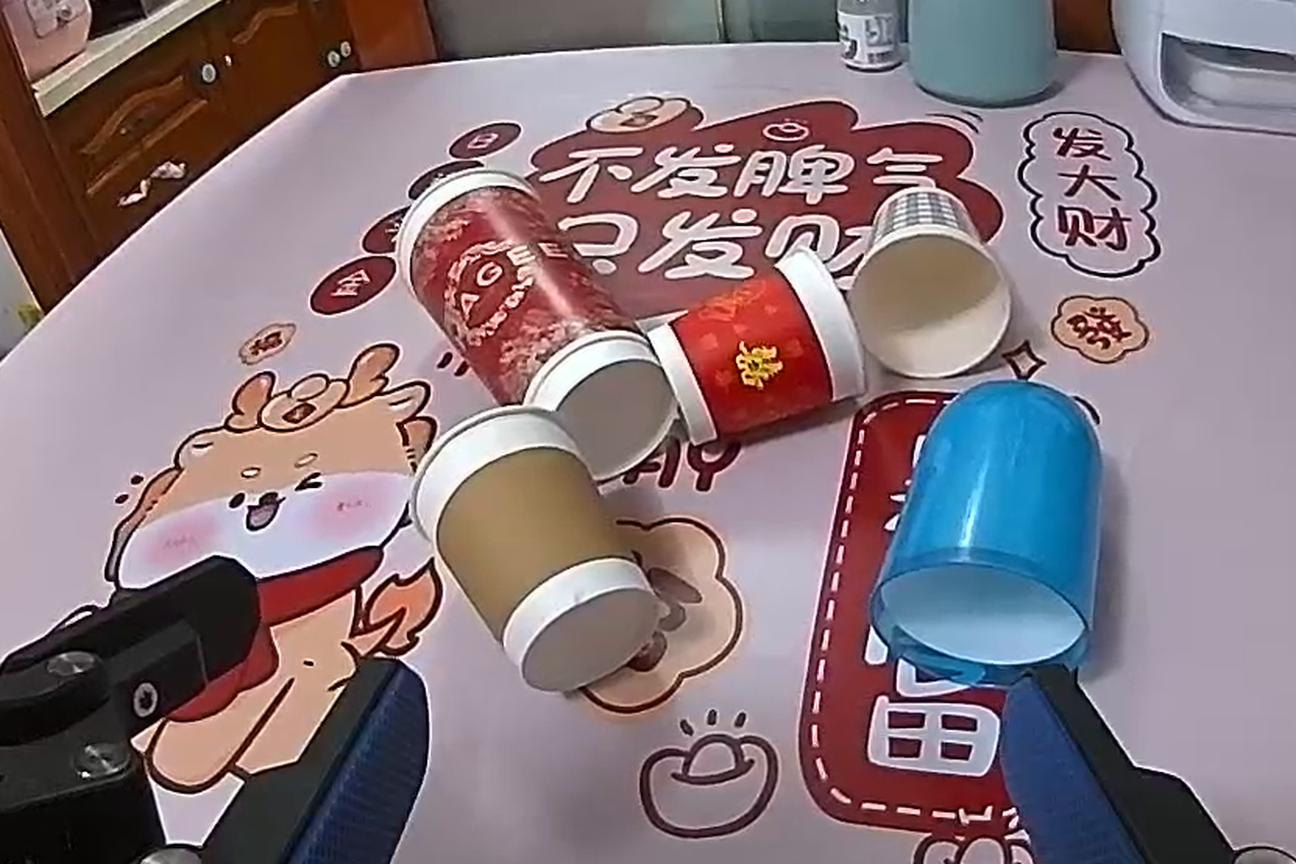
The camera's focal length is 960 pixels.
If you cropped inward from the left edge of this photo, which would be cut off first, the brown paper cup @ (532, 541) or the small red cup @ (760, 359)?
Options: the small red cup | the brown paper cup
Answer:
the brown paper cup
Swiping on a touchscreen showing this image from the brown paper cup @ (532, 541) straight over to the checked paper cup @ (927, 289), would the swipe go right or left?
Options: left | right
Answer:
right
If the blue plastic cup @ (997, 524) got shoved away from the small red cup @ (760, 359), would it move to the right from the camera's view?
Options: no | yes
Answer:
yes
